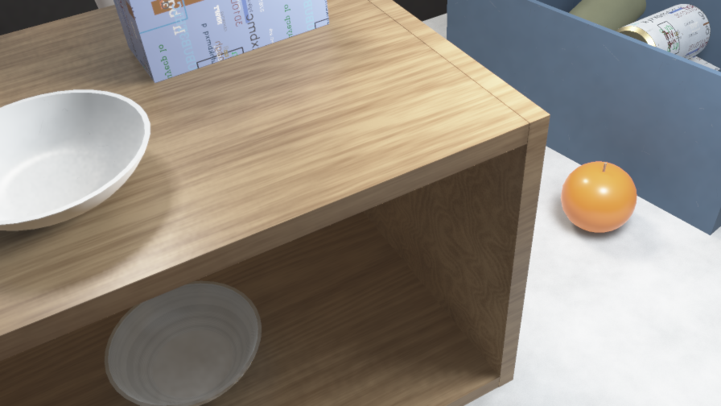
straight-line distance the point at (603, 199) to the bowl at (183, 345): 418 millimeters
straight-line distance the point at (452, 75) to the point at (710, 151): 342 millimeters
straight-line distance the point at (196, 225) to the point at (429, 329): 315 millimeters
